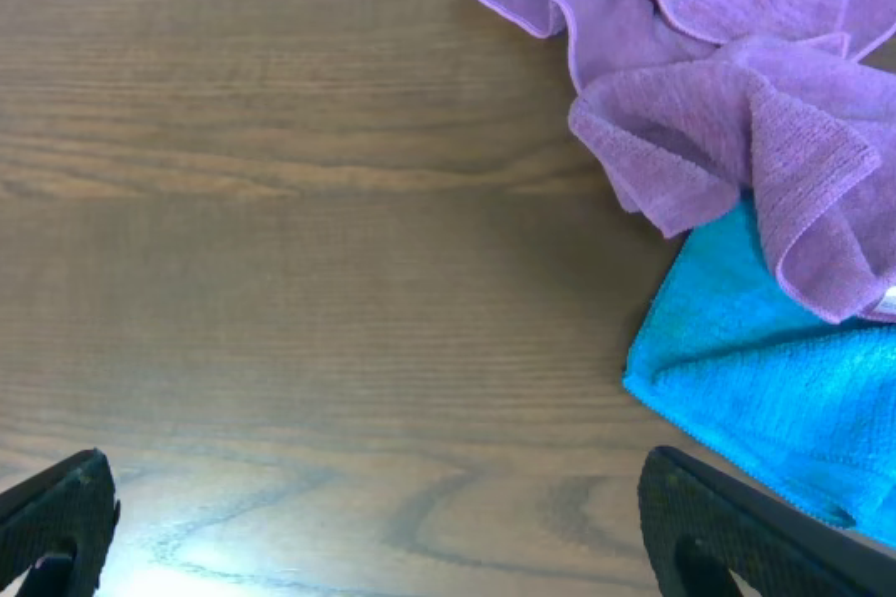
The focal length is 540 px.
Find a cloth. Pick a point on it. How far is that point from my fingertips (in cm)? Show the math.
Where the fingertips would meet: pixel (368, 493), depth ~ 9.5 cm
Cloth: pixel (781, 385), depth ~ 30.9 cm
Ahead = object depth - fingertip depth = 30.9 - 9.5 = 21.4 cm
Right of the fingertips ~ 23.7 cm
Down from the fingertips ~ 1.8 cm
Total distance = sqrt(ahead**2 + right**2 + down**2) = sqrt(21.4**2 + 23.7**2 + 1.8**2) = 32.0 cm
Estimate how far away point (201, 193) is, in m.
0.37
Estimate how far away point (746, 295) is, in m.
0.33
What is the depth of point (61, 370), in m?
0.34
